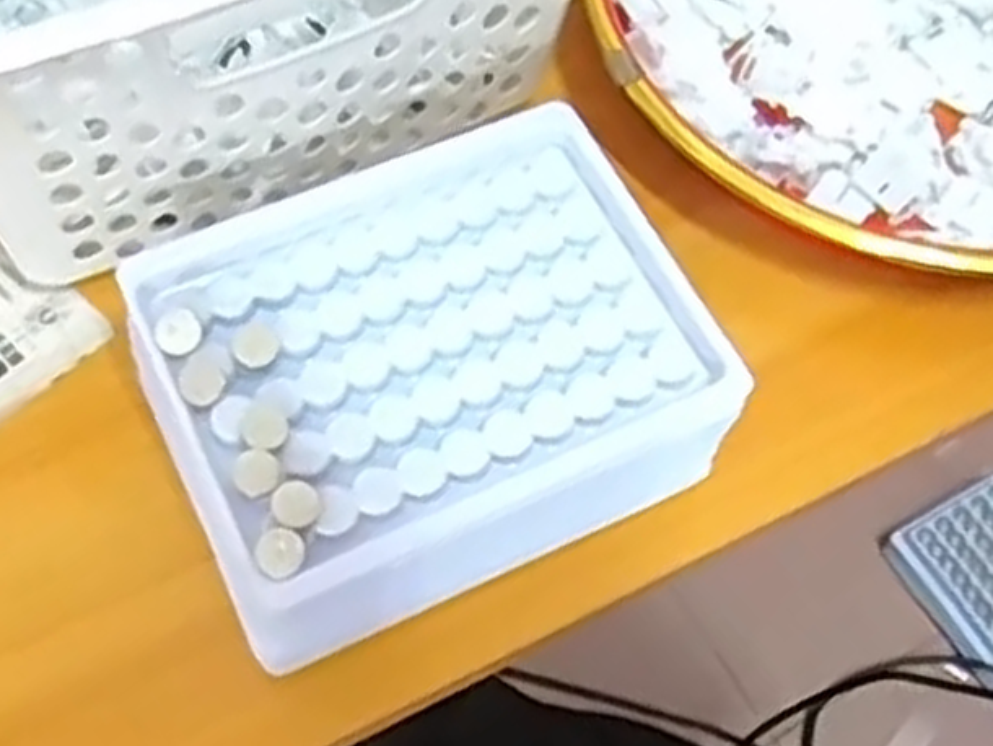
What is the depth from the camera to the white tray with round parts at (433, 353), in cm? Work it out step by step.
Edge pixels: (180, 478), (681, 269)
Physical size across the line of sight ≈ 14.1 cm
Size in pixels = √((681 - 180)² + (478 - 269)²) = 543 px
Focal length ≈ 1230 px
Depth = focal length · physical size / size in pixels = 1230 · 14.1 / 543 = 31.9 cm
